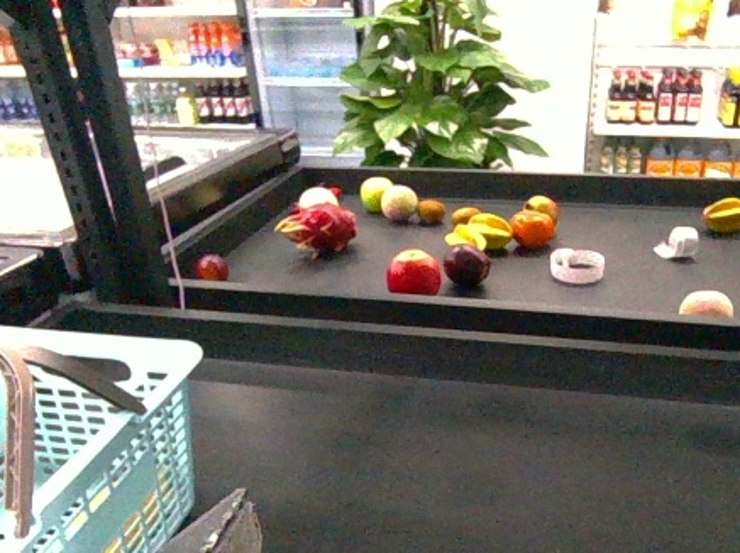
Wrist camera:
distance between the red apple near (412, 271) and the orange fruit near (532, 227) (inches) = 12.3
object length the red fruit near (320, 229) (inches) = 5.5
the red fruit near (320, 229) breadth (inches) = 3.8
